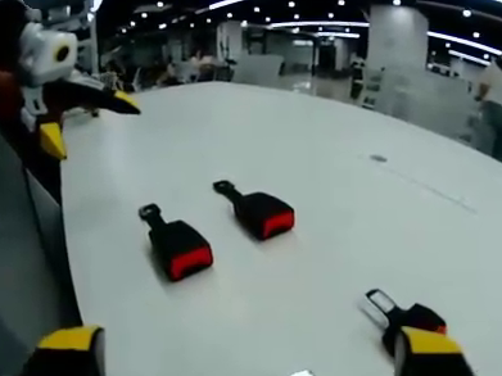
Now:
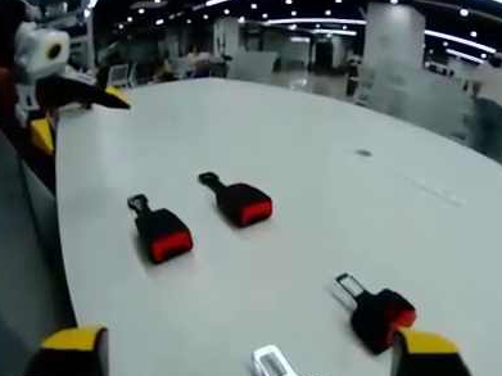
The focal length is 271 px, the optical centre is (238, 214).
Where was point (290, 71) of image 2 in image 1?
[294, 74]
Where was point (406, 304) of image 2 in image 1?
[437, 319]
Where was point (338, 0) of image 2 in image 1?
[341, 3]
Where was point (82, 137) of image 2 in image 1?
[88, 144]
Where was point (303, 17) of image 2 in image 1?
[306, 20]
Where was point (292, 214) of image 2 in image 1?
[312, 225]
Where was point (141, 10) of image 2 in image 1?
[144, 14]
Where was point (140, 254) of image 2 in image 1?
[156, 271]
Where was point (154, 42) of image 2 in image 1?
[158, 47]
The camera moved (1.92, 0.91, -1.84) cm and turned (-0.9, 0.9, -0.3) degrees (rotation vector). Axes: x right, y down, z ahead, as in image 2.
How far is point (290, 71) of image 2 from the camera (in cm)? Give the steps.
Same point in image 1: (294, 74)
Lens distortion: too large to triangulate
Depth ≈ 534.0 cm
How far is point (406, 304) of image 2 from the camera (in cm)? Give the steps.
Same point in image 1: (437, 319)
Lens distortion: too large to triangulate
Depth ≈ 18.8 cm
